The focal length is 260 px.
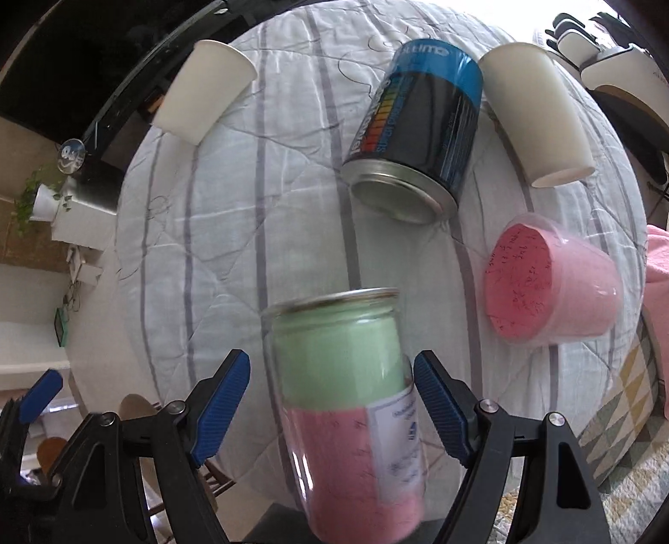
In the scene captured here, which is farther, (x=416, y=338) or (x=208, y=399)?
(x=416, y=338)

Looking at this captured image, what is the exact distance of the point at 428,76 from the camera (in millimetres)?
105

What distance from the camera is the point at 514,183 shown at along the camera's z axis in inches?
5.67

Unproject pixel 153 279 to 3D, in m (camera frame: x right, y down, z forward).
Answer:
(-0.163, 0.004, 0.198)

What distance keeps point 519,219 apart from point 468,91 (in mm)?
86

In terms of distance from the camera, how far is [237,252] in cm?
18.1

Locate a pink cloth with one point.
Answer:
(663, 301)

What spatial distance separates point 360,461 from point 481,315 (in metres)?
0.11

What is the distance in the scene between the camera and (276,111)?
7.60 inches

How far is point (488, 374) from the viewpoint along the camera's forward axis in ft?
0.43

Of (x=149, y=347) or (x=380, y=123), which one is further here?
(x=149, y=347)

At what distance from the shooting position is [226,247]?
18.3 centimetres

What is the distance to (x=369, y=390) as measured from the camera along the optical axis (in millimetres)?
95

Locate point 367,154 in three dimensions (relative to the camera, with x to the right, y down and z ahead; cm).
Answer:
(1.5, -5.3, 11.1)

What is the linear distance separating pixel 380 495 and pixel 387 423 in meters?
0.04

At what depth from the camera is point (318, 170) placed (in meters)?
0.18

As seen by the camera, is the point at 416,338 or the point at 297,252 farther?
the point at 297,252

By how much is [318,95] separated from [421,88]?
112 millimetres
